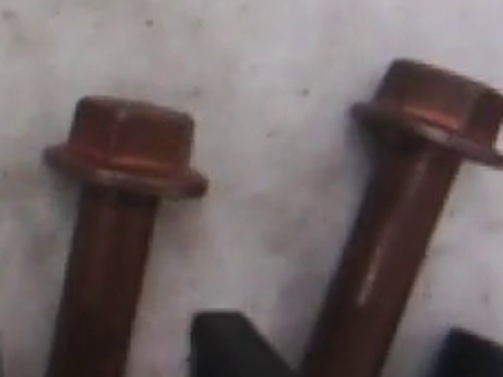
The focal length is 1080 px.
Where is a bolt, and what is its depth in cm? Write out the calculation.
Location: (433, 118)
Edge pixels: (304, 356), (465, 78)
Span in the image = √((465 − 304)² + (356 − 78)²) = 321 px
True span ≈ 4.1 cm
Distance = focal length × true span ÷ span in the image = 1080 × 4.1 ÷ 321 = 13.8 cm
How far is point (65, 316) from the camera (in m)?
0.13
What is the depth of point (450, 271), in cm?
14.8
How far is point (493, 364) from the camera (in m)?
0.14
